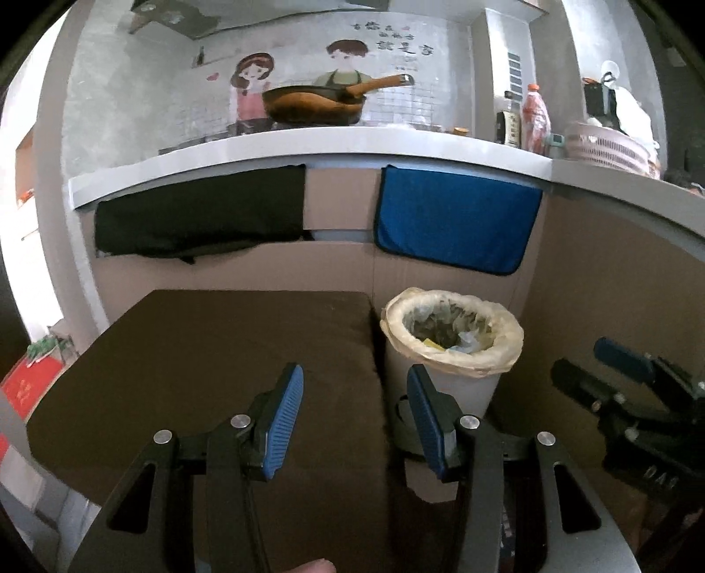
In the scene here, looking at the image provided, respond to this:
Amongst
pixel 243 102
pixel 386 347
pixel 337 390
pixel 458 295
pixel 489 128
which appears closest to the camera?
pixel 337 390

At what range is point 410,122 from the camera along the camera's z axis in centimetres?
90.0

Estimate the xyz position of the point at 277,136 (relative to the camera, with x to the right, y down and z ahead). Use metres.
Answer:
(-0.145, -0.307, 0.437)

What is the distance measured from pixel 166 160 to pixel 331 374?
1.877 ft

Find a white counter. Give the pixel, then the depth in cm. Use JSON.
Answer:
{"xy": [308, 146], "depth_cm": 44.8}

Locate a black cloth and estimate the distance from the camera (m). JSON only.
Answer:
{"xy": [198, 211], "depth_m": 0.504}

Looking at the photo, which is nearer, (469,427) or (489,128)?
(469,427)

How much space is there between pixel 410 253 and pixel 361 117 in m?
0.706

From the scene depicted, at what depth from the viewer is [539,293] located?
0.556 meters

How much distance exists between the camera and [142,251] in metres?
0.535

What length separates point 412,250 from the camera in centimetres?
55.8

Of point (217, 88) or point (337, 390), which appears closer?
point (337, 390)

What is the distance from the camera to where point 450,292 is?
56.3cm

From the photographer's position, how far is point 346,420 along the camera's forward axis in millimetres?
301

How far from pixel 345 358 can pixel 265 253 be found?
1.037 ft

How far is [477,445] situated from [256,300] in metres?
0.557

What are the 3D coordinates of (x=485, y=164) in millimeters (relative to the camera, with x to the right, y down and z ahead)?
(264, -267, 450)

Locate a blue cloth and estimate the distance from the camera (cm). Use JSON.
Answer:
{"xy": [458, 220], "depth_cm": 52.4}

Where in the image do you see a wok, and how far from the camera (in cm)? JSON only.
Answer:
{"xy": [313, 103], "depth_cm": 55.6}

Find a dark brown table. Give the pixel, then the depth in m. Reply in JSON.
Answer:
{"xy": [198, 352], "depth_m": 0.393}

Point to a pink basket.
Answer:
(607,146)

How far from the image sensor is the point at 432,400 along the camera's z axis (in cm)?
8.9

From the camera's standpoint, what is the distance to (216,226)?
0.520 metres
